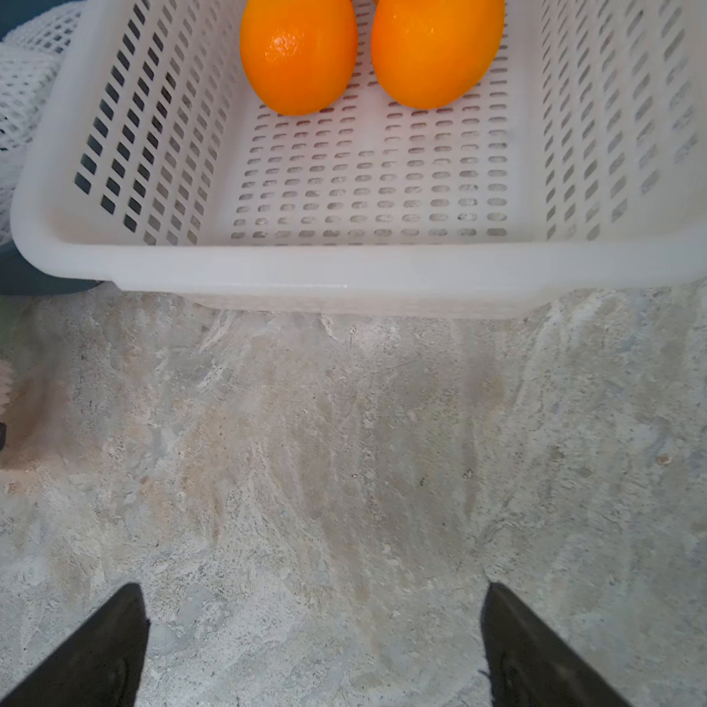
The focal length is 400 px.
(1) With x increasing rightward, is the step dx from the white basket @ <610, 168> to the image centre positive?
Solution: no
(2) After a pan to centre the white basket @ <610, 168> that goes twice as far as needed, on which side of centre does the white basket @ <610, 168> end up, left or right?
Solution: left
